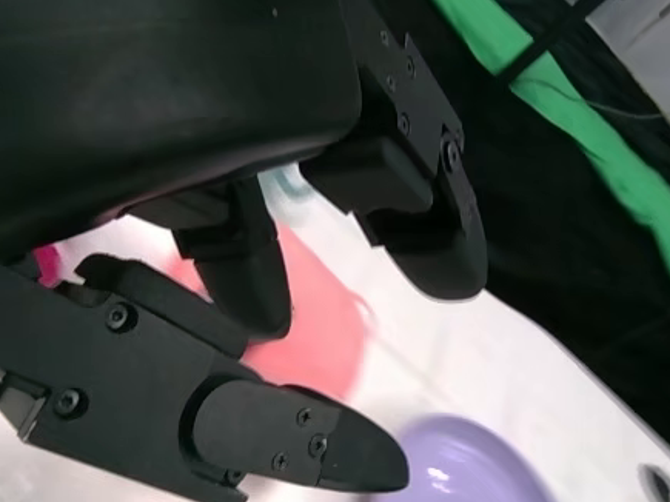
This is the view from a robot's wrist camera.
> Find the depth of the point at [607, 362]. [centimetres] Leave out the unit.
95.0
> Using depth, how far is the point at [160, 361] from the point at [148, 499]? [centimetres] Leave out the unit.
22.6
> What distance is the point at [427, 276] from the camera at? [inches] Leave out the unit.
5.8
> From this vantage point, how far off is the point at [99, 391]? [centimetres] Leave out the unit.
8.8
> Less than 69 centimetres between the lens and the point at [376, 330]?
yes
